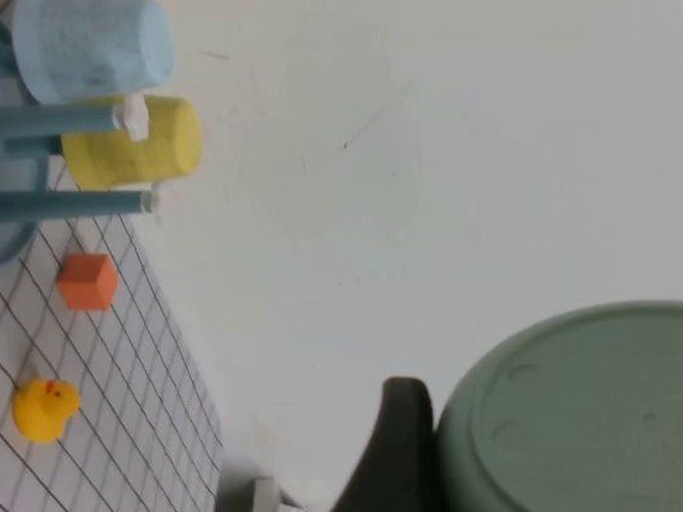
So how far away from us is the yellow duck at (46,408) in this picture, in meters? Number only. 0.580
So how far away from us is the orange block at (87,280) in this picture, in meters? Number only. 0.651
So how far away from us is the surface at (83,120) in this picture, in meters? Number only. 0.502
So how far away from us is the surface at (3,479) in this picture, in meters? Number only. 0.561
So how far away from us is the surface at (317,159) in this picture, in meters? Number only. 0.752
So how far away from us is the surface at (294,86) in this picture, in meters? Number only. 0.699
